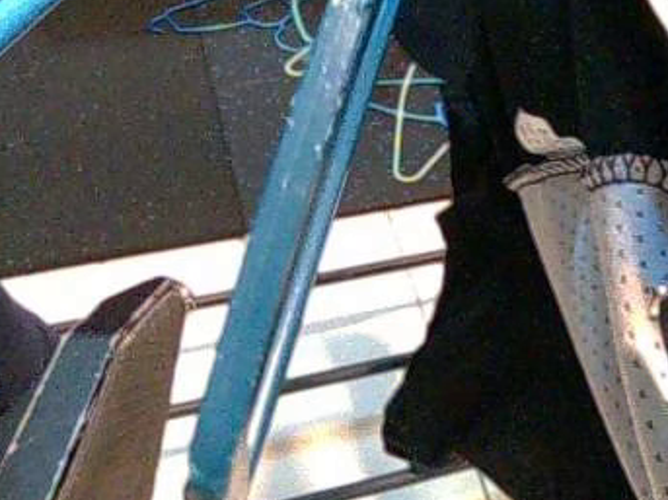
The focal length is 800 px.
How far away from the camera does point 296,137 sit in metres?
0.093

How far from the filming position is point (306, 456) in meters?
0.875

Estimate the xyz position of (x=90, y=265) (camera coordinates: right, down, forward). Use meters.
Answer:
(-0.293, 0.018, 0.980)

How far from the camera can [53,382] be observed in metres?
0.082

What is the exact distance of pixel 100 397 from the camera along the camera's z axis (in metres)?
0.080

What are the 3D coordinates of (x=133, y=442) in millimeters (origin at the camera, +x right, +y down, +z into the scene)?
(-21, 20, 87)

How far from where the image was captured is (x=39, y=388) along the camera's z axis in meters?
0.081

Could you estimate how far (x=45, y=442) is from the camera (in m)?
0.075

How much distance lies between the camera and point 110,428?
0.266ft

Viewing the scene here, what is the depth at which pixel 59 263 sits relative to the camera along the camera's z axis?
0.977 meters

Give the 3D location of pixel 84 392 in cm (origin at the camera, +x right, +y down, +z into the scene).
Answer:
(-2.4, 1.4, 8.0)

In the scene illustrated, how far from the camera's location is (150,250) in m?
0.994
